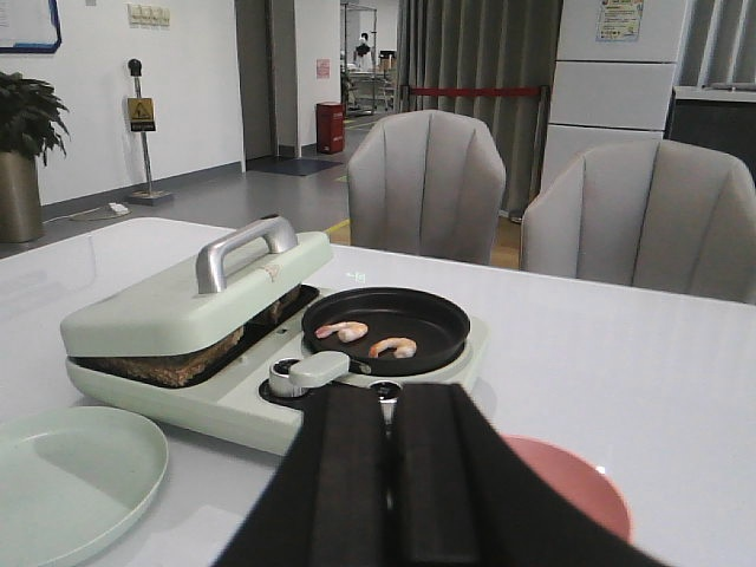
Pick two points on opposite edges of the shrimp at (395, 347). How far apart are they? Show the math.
Physical span ~ 4.3 cm
Opposite edges: (370, 347), (416, 347)
Span in the image = 416 - 370 = 46 px
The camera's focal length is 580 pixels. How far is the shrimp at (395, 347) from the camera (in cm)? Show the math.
Depth = focal length * physical span / span in the image = 580 * 4.3 / 46 = 54.2 cm
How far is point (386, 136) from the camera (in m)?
1.832
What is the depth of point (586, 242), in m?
1.305
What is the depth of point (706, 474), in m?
0.483
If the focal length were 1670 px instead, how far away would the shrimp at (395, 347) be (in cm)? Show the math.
Depth = focal length * physical span / span in the image = 1670 * 4.3 / 46 = 156.1 cm
